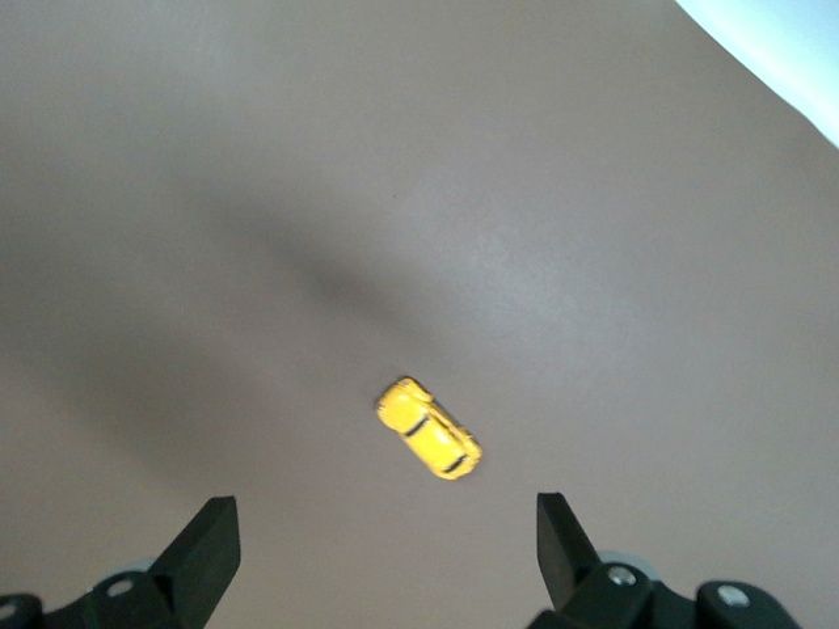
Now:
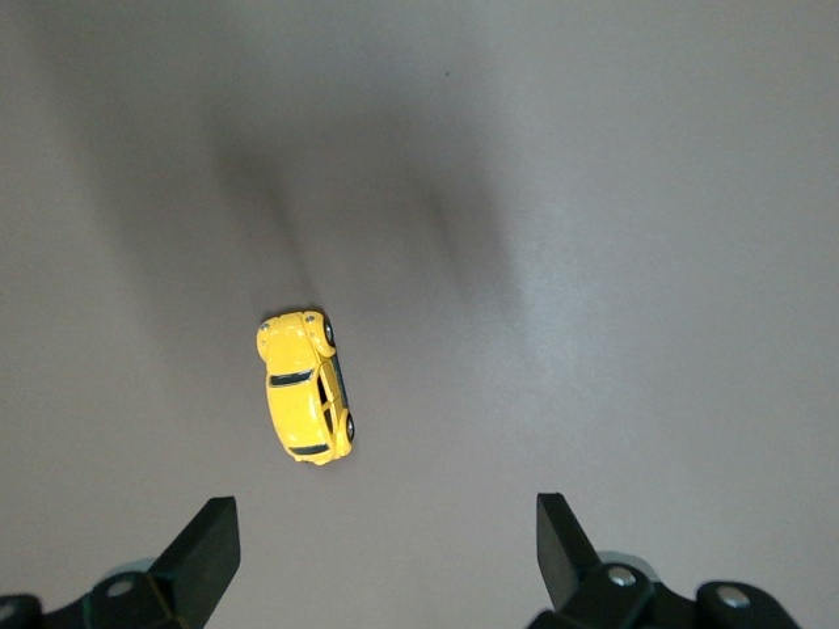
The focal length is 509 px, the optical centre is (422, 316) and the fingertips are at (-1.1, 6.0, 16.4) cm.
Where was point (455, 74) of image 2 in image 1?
[401, 194]
